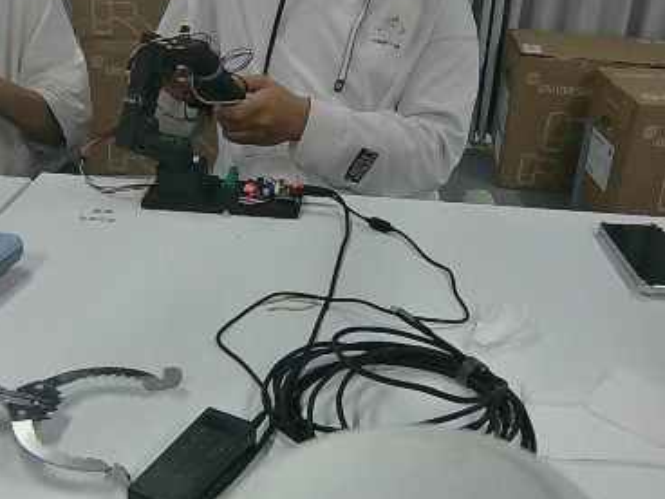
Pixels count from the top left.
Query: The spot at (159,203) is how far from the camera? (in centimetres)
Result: 105.2 centimetres
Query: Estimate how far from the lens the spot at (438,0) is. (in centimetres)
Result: 138.7 centimetres
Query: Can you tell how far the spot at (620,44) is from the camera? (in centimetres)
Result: 299.9 centimetres
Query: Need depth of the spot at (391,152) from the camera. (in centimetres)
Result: 128.3 centimetres
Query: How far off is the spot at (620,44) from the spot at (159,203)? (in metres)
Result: 2.399 metres
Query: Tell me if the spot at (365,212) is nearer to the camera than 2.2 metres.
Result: yes
